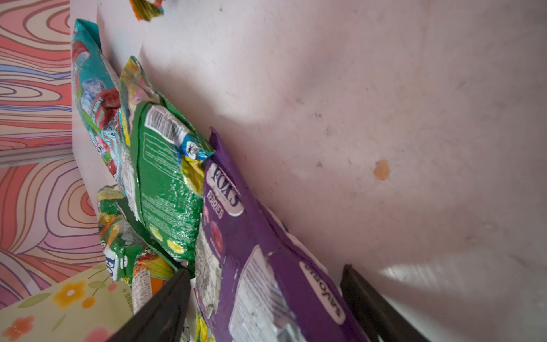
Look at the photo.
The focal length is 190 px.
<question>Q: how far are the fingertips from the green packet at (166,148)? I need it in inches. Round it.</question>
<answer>4</answer>
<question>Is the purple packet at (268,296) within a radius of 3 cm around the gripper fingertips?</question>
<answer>Yes.</answer>
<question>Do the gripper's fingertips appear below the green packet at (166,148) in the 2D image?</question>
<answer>Yes.</answer>
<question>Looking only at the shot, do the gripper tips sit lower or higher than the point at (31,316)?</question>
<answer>Higher.</answer>
